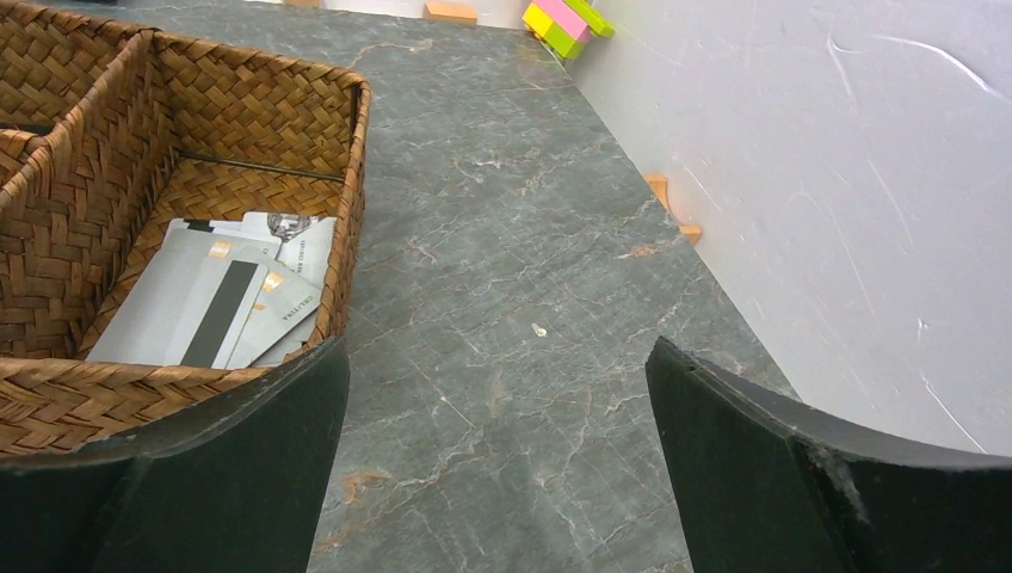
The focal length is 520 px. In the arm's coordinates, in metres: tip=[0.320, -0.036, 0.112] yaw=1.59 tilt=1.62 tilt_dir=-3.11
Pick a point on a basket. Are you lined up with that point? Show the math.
Basket: at (166, 125)
Where the gripper would land, going straight down: (441, 482)
Offset right in the image ≈ -0.169 m
Offset up in the image ≈ 0.164 m
Image right, in the arm's axes = (cos(yaw), sin(yaw)) = (cos(1.59), sin(1.59)) = (-0.019, 1.000)
Image up, in the arm's axes = (-sin(yaw), cos(yaw)) = (-1.000, -0.019)
Move = offset right × image right + offset up × image up = -0.169 × (-0.019, 1.000) + 0.164 × (-1.000, -0.019) = (-0.161, -0.172) m
Target = tip + move = (0.320, -0.036) + (-0.161, -0.172) = (0.159, -0.208) m
Length of the move = √((-0.161)² + (-0.172)²) = 0.236 m
Lined up (within 0.02 m)? 0.236 ≥ 0.02, so no
